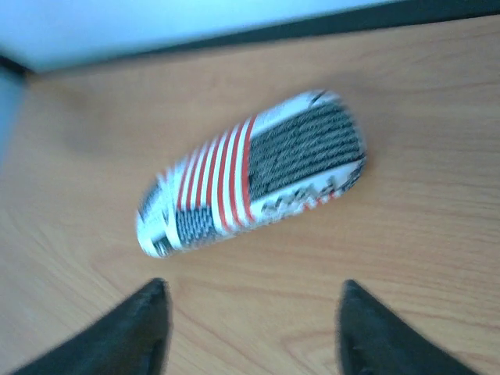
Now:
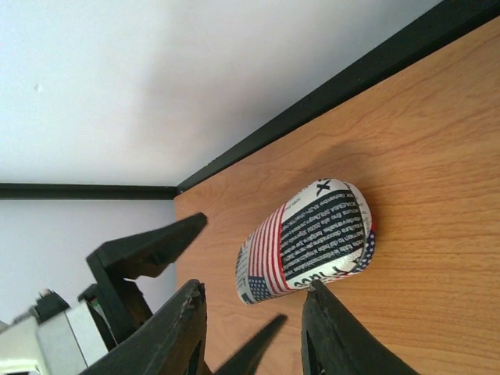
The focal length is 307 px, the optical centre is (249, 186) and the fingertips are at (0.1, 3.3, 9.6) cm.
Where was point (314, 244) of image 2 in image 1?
[305, 155]
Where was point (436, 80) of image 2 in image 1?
[461, 43]
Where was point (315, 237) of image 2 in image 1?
[307, 147]
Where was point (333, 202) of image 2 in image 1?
[335, 115]
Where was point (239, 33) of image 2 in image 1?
out of view
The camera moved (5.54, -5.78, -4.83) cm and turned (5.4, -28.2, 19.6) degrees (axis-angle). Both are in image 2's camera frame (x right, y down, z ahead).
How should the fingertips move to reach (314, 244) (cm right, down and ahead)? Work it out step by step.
Match in image 1: (305, 155)
Lens distortion: small
Without the rotation = (305, 155) rotated by (-5.4, 28.2, -19.6) degrees = (475, 129)
Parallax in x = 475 − 314 = 161 px
Pixels from centre = 475 − 249 = 226 px
Depth = (focal length × move right − pixels from centre × move ahead) / parallax = (307 × 5.54 − 226 × (-4.83)) / 161 = (1700.78 − (-1091.58)) / 161 = 2792.36 / 161 = 17.3 cm
Right of the camera = (x − centre x) × depth / focal length = (314 − 249) × 17.3 / 307 = 3.7 cm
Down from the camera = (y − centre y) × depth / focal length = (244 − 186) × 17.3 / 307 = 3.3 cm
Offset = (right, down, depth) − fingertips = (3.7, 3.3, 17.3) − (0.1, 3.3, 9.6) = (3.6, 0.0, 7.7) cm
Would closing now pinch that exact spot? no
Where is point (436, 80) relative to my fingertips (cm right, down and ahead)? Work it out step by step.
Match in image 1: (461, 43)
Lens distortion: small
Without the rotation = (461, 43) rotated by (-5.4, 28.2, -19.6) degrees = (679, -130)
Parallax in x = 679 − 436 = 243 px
Pixels from centre = 679 − 249 = 430 px
Depth = (focal length × move right − pixels from centre × move ahead) / parallax = (307 × 5.54 − 430 × (-4.83)) / 243 = (1700.78 − (-2076.9)) / 243 = 3777.68 / 243 = 15.5 cm
Right of the camera = (x − centre x) × depth / focal length = (436 − 249) × 15.5 / 307 = 9.4 cm
Down from the camera = (y − centre y) × depth / focal length = (80 − 186) × 15.5 / 307 = -5.4 cm
Offset = (right, down, depth) − fingertips = (9.4, -5.4, 15.5) − (0.1, 3.3, 9.6) = (9.3, -8.7, 5.9) cm
Would closing now pinch that exact spot? no
